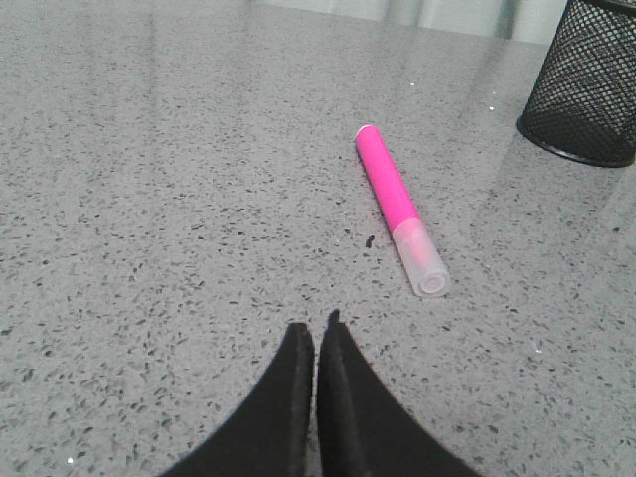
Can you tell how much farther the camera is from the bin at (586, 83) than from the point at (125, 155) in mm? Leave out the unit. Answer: 57
